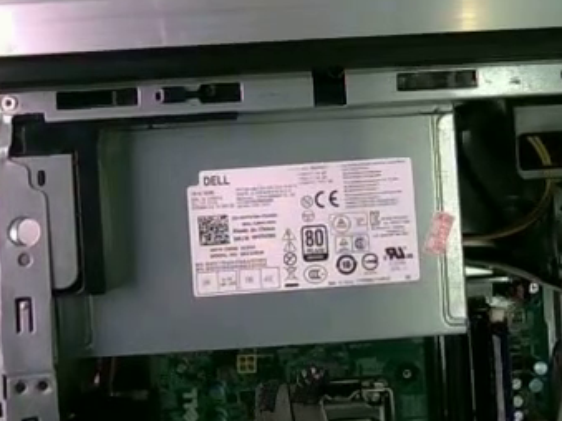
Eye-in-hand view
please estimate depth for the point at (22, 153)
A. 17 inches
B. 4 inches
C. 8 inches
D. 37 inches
C. 8 inches
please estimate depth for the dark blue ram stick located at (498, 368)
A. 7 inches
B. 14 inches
B. 14 inches
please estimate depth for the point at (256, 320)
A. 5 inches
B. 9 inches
B. 9 inches
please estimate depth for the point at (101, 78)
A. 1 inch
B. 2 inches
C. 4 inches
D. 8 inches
D. 8 inches
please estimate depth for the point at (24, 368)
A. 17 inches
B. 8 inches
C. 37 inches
B. 8 inches
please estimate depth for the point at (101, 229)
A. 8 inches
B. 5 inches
A. 8 inches
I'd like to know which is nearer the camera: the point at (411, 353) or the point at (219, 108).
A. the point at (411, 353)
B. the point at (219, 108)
B. the point at (219, 108)
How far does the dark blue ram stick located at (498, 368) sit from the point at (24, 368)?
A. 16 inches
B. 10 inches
B. 10 inches
